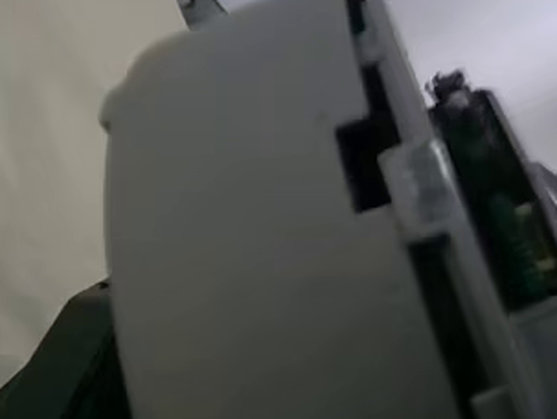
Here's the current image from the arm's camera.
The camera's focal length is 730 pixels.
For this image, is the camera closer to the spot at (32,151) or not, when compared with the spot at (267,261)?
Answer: No
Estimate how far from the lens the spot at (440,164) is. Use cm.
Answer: Roughly 6.2 cm from the viewpoint.
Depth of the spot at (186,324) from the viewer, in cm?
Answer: Roughly 6.5 cm.
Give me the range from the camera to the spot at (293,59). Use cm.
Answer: Maybe 7.2 cm.
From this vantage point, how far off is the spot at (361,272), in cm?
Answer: Close to 6.2 cm.
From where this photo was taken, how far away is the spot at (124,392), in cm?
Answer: Maybe 7.6 cm.
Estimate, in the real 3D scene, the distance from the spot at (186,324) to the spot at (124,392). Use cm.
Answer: 1.6 cm or so.
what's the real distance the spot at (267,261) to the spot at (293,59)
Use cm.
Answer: 2.1 cm or so.
